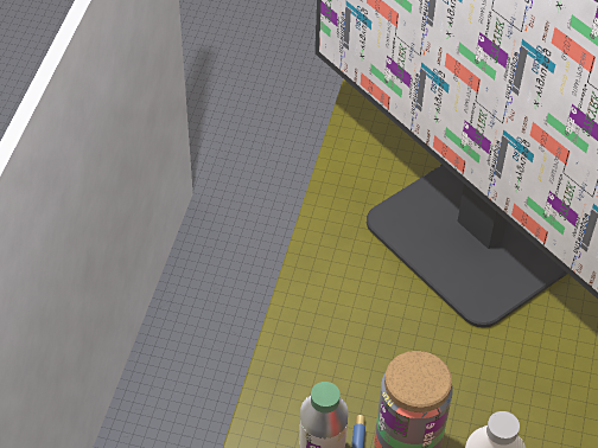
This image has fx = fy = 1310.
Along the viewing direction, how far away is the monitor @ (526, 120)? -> It's roughly 4.6 ft from the lens.
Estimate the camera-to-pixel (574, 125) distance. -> I'd say 4.4 ft.
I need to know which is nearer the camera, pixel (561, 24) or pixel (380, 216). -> Pixel (561, 24) is closest.
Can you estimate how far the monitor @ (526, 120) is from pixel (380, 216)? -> Best guess: 1.0 ft.
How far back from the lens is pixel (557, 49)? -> Maybe 4.3 ft.
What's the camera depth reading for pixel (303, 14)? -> It's 9.3 ft away.
